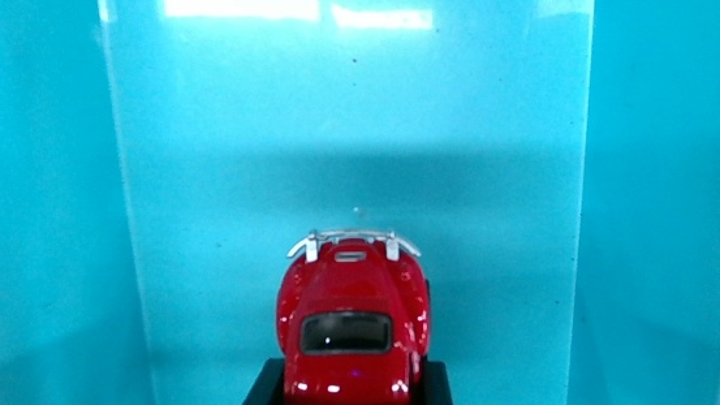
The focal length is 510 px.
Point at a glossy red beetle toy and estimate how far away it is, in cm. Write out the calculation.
Location: (352, 323)
Edge pixels: (285, 373), (419, 373)
Size in the image = 419 - 285 = 134 px
Actual size ≈ 3.7 cm
Distance = focal length * actual size / size in the image = 510 * 3.7 / 134 = 14.1 cm
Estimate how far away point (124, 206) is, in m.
0.243
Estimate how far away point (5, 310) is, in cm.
16.8
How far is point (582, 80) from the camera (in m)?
0.245
